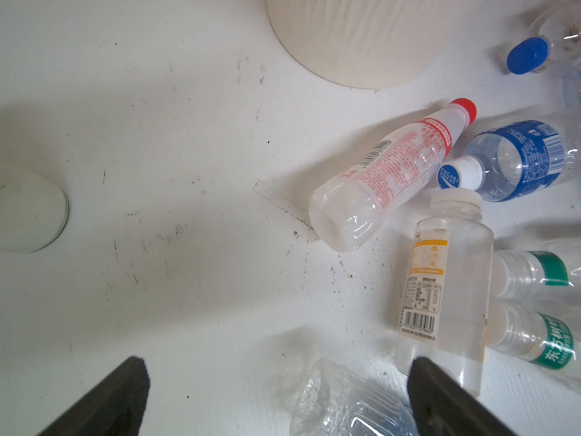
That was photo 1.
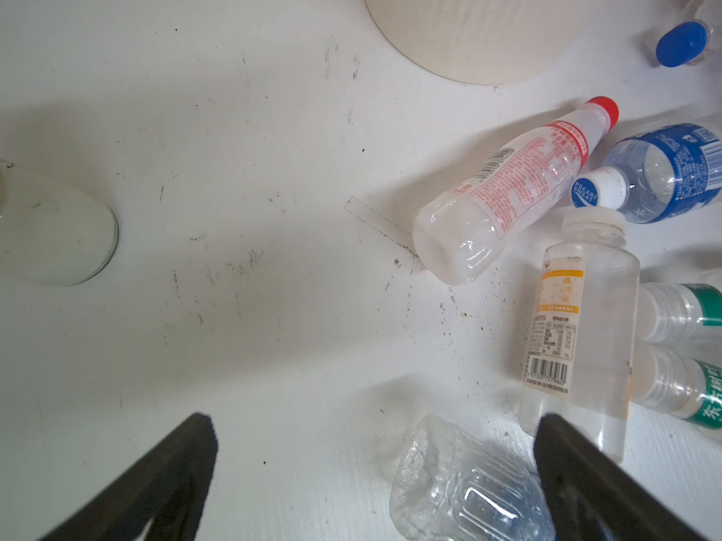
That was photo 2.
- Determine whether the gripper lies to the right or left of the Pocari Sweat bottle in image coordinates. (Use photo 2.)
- Left
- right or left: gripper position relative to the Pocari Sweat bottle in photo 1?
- Left
